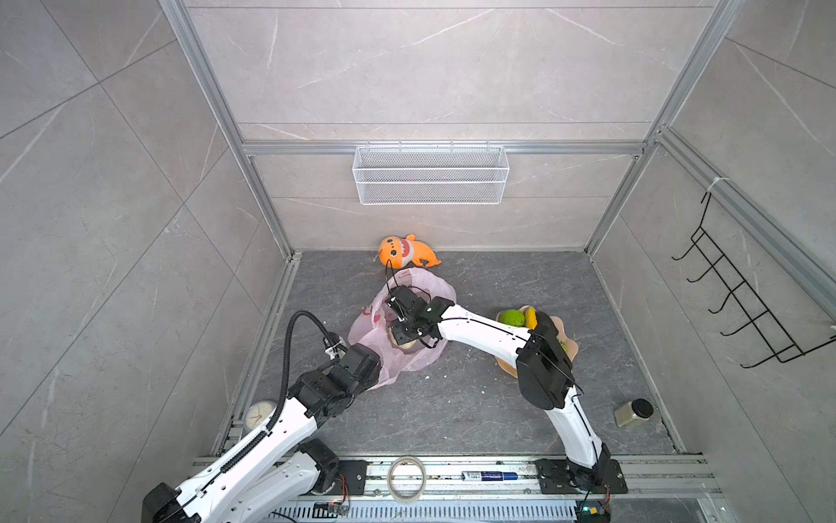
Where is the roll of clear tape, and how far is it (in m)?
(406, 458), 0.764 m
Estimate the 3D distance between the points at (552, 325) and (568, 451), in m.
0.37
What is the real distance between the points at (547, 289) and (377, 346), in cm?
65.3
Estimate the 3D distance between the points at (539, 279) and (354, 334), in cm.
68.3
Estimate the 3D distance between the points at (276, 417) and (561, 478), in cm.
66.0
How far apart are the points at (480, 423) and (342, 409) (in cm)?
42.8
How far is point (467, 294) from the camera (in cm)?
110.7
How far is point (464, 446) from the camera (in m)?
0.80
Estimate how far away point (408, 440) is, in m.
0.81
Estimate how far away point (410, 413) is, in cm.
84.9
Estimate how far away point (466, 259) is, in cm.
120.9
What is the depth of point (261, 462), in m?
0.45
